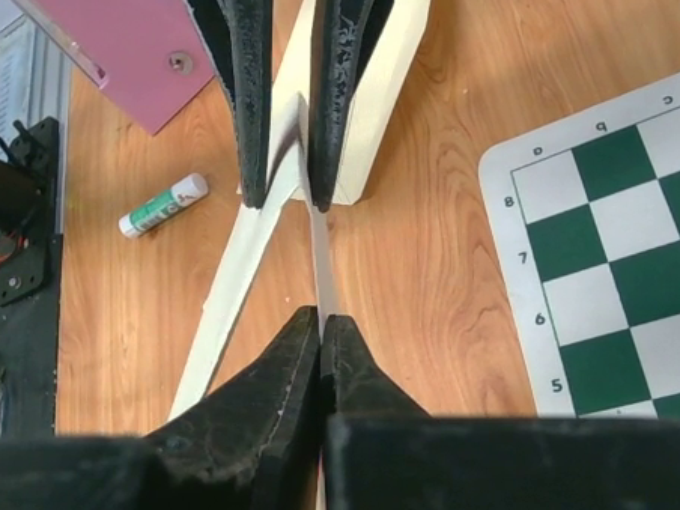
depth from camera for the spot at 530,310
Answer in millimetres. 356
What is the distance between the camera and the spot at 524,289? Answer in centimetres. 36.1
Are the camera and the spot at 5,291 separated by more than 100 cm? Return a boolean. false
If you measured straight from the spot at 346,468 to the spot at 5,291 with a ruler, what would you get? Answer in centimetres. 67.1
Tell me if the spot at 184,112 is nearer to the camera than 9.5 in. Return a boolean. false
